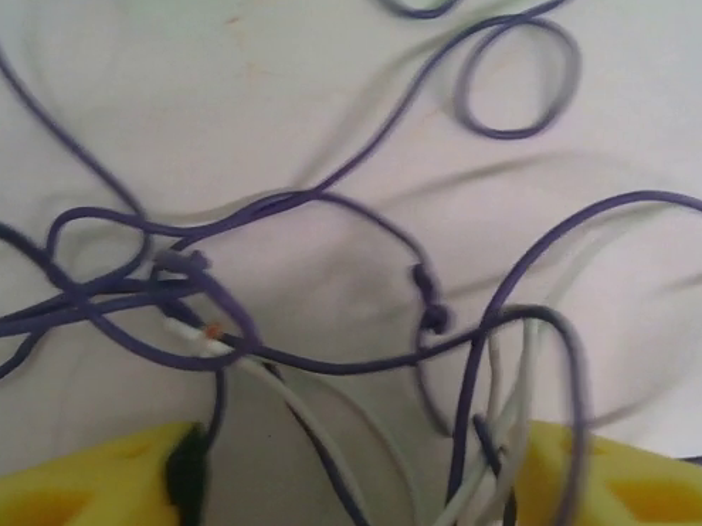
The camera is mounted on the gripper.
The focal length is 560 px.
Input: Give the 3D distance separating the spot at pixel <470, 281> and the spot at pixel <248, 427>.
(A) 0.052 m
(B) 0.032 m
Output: A
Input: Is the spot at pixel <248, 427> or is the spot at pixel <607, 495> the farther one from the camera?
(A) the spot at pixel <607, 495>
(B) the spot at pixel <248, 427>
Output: B
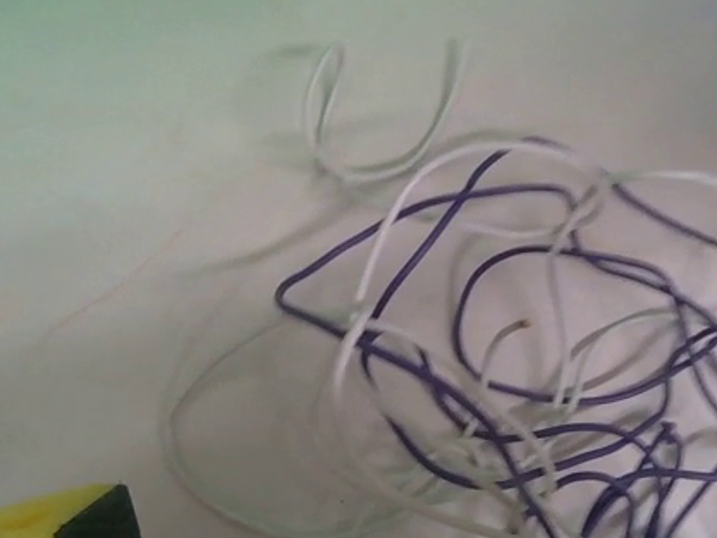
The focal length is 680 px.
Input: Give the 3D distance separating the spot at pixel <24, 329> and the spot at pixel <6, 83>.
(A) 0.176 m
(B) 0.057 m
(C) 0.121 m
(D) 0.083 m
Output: B
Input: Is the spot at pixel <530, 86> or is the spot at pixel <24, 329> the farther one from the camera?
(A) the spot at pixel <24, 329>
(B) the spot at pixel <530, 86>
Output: B
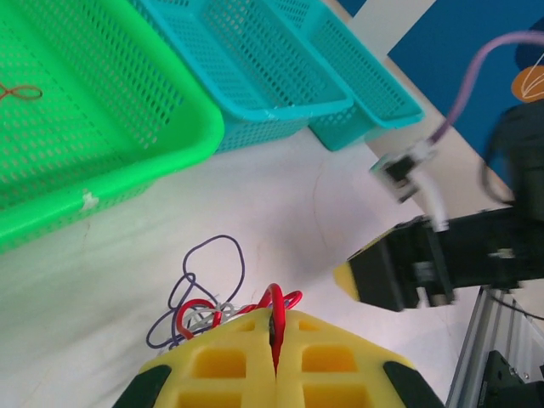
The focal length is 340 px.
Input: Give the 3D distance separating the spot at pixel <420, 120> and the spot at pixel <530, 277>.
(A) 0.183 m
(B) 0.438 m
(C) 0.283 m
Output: B
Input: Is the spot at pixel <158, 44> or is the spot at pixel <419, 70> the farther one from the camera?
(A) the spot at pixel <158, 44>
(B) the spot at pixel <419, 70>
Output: B
